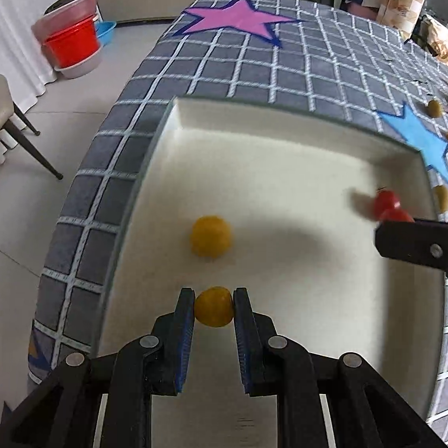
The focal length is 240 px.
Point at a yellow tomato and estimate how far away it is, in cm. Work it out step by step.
Pixel: (213, 306)
Edge pixels: (214, 286), (214, 327)
Apparent size = 327 - 286 = 41 px
True size ≈ 2.0 cm
Distance from the camera = focal length · true size / apparent size = 240 · 2.0 / 41 = 11.7 cm
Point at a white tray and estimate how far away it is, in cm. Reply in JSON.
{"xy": [148, 183], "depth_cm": 15.0}
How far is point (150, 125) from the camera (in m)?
0.190
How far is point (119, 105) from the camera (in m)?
0.202
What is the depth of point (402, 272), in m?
0.140
